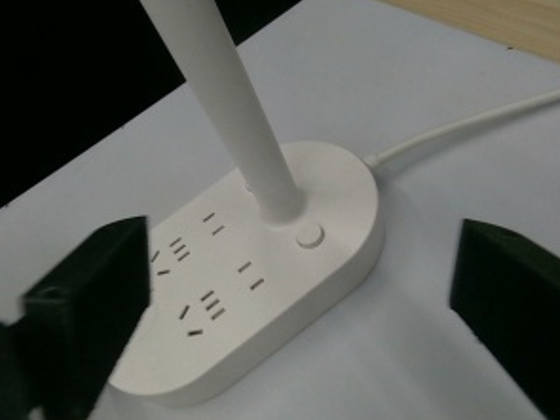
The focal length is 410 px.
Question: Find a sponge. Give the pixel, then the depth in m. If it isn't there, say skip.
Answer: skip

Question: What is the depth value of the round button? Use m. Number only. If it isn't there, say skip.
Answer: 0.212

